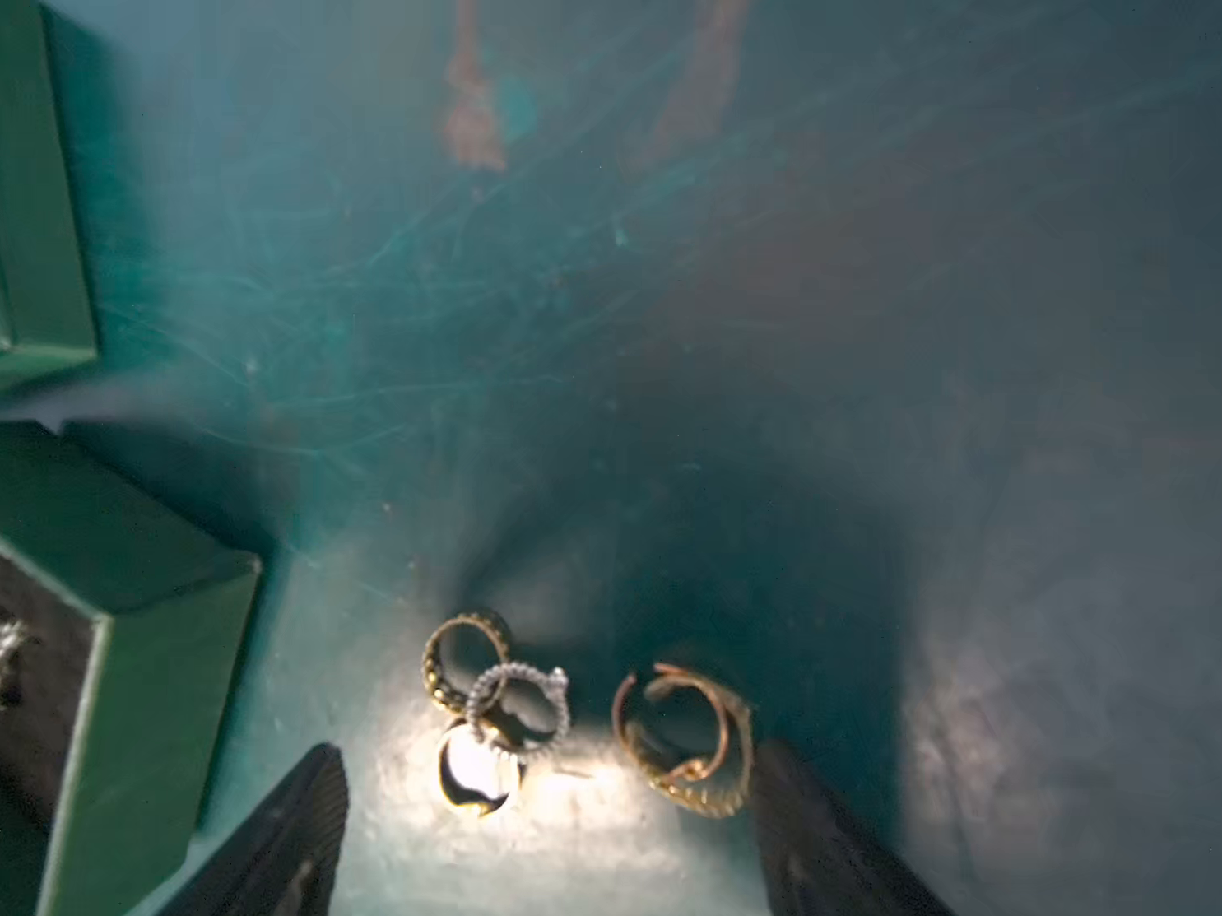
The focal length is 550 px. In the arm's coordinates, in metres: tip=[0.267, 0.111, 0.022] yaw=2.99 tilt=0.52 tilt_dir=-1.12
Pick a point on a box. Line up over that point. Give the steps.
Box: pixel (149, 648)
Going straight down, the gripper lands at: (558, 755)
Offset right in the image ≈ -0.073 m
Offset up in the image ≈ 0.019 m
Image right, in the arm's axes = (cos(yaw), sin(yaw)) = (cos(2.99), sin(2.99)) = (-0.989, 0.151)
Image up, in the arm's axes = (-sin(yaw), cos(yaw)) = (-0.151, -0.989)
Move = offset right × image right + offset up × image up = -0.073 × (-0.989, 0.151) + 0.019 × (-0.151, -0.989) = (0.069, -0.030) m
Goal = tip + move = (0.267, 0.111) + (0.069, -0.030) = (0.336, 0.081) m
Distance to move = √(0.069² + (-0.030)²) = 0.075 m
Already lined up (within 0.02 m)? 0.075 ≥ 0.02, so no
